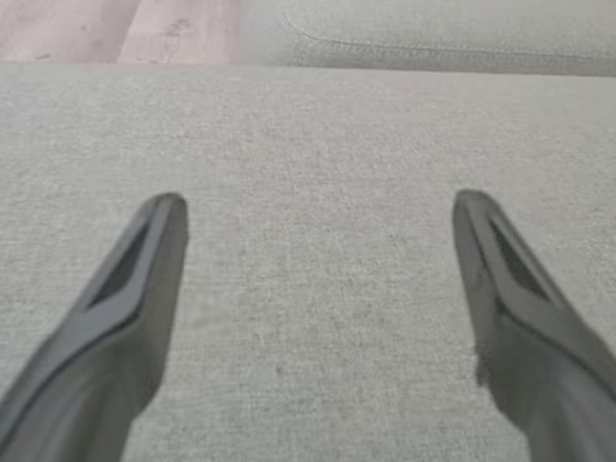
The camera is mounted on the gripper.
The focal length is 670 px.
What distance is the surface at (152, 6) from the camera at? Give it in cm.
168.7cm, roughly.
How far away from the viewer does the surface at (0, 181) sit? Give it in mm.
Close to 286mm.
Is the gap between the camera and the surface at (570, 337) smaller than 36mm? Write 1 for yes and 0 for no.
0
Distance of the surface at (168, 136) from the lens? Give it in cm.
It's roughly 32.9cm from the lens.
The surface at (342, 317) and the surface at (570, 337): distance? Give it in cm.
Best guess: 16.0cm.
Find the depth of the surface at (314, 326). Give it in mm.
I'd estimate 230mm.
